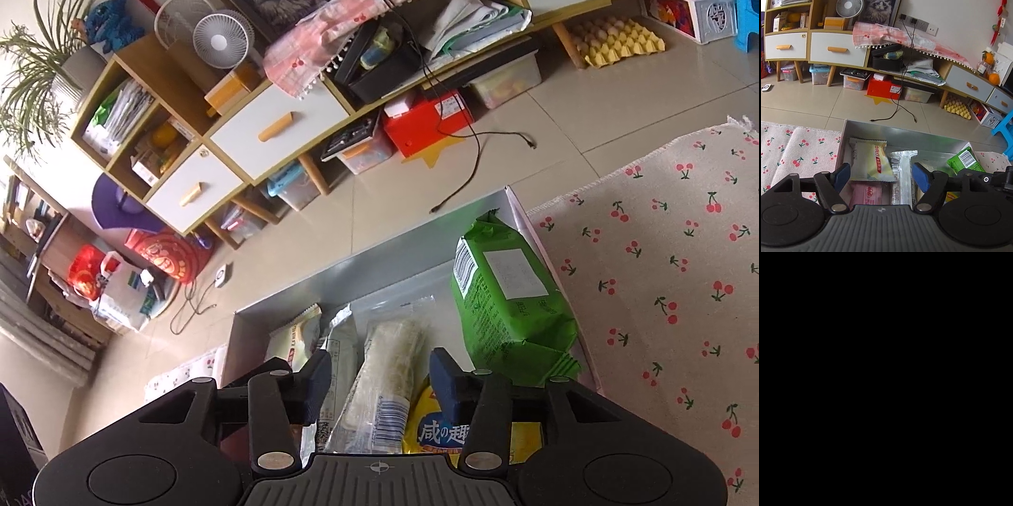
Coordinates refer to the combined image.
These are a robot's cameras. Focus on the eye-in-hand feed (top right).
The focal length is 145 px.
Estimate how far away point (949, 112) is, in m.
1.066
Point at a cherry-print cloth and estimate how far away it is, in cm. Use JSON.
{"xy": [775, 151], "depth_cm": 18.9}
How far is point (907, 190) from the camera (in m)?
0.168
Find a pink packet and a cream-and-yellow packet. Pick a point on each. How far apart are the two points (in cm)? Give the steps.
Pink packet: pixel (868, 193), depth ≈ 15.8 cm
Cream-and-yellow packet: pixel (870, 161), depth ≈ 20.0 cm
Offset in the image plane ≈ 3.2 cm
Depth offset = 20.0 - 15.8 = 4.2 cm
Straight-line distance = √(offset in the image plane² + depth offset²) = √(3.2² + 4.2²) = 5.3 cm
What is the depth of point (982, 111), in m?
1.074
